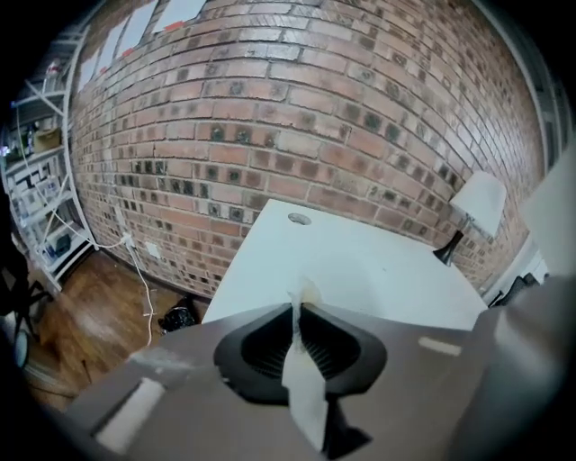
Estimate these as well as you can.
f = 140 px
In this picture, how far from the camera is the surface at column 416, row 282, in inches? Digits only.
8.8
Please determine whether the surface at column 291, row 223 is closer to the camera than the surface at column 284, row 277.
No.
Determine the distance from the surface at column 284, row 277 to the surface at column 175, row 158. I need it in inches. Digits only.
20.0
